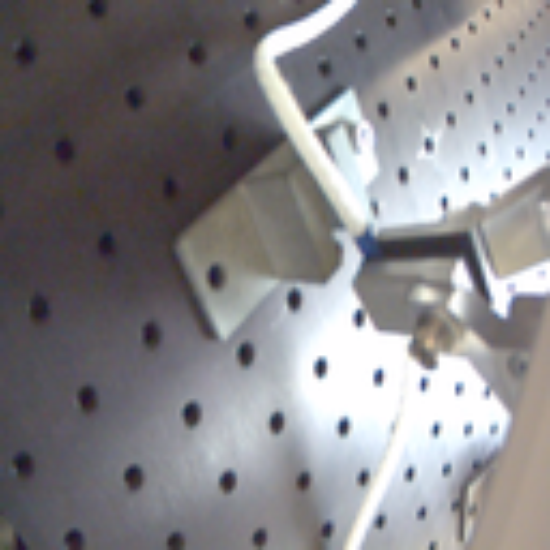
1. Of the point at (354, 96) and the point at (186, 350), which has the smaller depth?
The point at (186, 350).
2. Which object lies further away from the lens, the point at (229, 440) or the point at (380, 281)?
The point at (229, 440).
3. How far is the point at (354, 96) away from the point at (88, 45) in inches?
Roughly 4.2 inches.
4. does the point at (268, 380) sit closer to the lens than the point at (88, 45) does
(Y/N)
N.
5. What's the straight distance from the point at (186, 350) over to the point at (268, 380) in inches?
Roughly 1.3 inches.
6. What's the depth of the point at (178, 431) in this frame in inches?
Roughly 5.7 inches.
